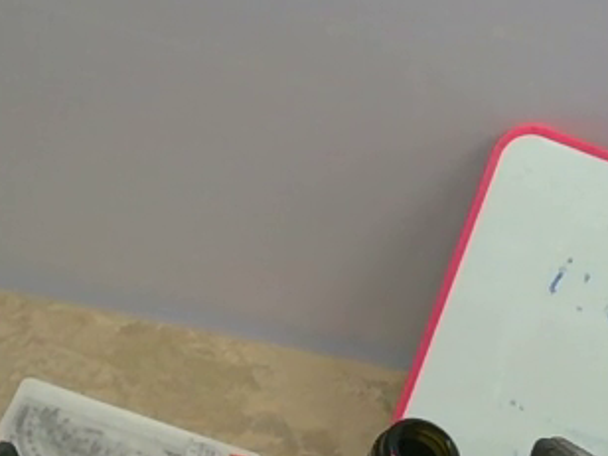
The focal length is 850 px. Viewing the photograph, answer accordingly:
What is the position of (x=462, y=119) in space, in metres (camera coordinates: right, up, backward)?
(0.100, 0.067, -0.542)

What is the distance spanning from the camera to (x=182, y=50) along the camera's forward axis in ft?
1.70

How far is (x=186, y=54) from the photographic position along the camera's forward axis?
1.703 ft

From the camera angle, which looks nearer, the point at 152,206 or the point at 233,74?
the point at 233,74

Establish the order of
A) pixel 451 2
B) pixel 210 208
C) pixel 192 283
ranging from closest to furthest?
pixel 451 2
pixel 210 208
pixel 192 283

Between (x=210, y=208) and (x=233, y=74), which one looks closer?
(x=233, y=74)

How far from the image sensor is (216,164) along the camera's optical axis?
0.57 meters

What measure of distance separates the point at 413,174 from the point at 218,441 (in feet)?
0.75

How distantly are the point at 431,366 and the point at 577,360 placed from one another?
94 mm

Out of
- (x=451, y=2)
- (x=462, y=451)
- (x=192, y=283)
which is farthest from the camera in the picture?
(x=192, y=283)

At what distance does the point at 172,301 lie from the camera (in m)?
0.65

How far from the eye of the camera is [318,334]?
2.198ft

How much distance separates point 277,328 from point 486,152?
0.721 ft

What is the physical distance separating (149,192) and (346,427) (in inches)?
8.94

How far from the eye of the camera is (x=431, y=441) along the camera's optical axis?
0.881 ft

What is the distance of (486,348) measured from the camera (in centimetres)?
53.4

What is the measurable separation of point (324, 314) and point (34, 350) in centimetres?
21.6

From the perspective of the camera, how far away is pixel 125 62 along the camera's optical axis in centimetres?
52.3

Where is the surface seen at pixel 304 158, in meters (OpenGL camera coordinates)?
(0.001, 0.044, -0.564)

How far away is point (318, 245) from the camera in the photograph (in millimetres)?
613

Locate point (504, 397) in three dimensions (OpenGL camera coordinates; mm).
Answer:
(128, -109, -534)

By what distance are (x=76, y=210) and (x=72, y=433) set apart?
0.503 ft

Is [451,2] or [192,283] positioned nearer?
[451,2]
